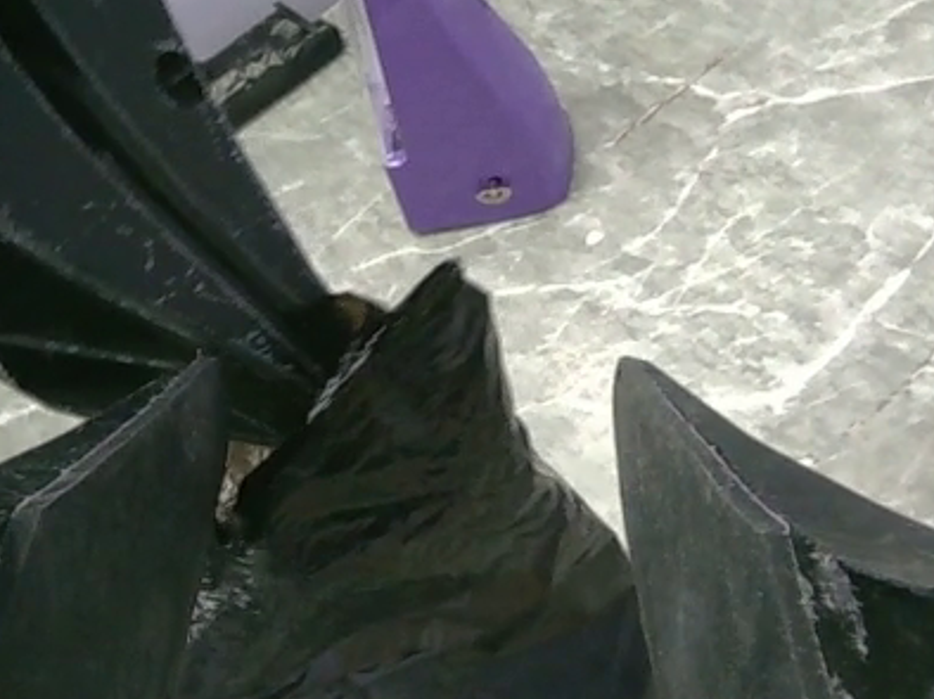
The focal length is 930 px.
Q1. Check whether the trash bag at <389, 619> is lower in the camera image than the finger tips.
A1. yes

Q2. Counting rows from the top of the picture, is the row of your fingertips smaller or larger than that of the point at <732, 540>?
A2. smaller

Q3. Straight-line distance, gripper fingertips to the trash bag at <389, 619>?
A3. 0.045 m

